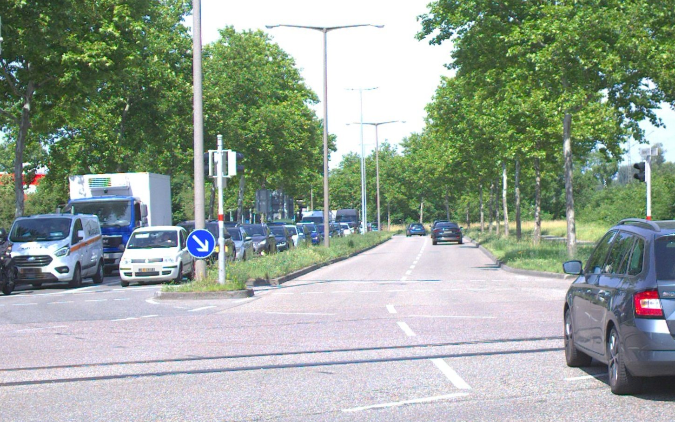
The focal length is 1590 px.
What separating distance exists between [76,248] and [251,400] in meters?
28.6

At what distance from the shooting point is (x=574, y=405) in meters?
12.7

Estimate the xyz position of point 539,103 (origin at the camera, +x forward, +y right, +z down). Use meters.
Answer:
(64.44, 8.20, -4.34)

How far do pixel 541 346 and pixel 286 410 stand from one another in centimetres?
643

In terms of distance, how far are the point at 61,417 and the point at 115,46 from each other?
39.4 metres

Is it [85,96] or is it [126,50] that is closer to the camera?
[126,50]

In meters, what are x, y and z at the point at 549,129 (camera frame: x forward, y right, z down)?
(64.70, 8.63, -3.31)

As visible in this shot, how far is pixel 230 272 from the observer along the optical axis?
38.9 meters

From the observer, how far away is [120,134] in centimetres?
6424

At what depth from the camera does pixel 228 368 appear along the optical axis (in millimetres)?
15980

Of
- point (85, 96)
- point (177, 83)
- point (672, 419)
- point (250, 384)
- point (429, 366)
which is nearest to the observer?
point (672, 419)

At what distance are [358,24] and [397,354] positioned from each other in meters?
53.9

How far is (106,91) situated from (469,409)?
45.2m

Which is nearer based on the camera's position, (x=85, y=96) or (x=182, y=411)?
(x=182, y=411)

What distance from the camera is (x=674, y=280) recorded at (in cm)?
1211

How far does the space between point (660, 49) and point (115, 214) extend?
18.6 metres

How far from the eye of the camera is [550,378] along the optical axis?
14841mm

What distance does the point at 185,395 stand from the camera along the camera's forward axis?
1372 cm

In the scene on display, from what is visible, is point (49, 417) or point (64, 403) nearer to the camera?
point (49, 417)

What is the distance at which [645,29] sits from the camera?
4504cm

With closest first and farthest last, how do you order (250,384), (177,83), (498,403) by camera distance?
(498,403)
(250,384)
(177,83)

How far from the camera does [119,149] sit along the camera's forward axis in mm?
64559

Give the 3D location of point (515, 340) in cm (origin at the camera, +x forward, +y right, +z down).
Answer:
(1949, 218, 158)
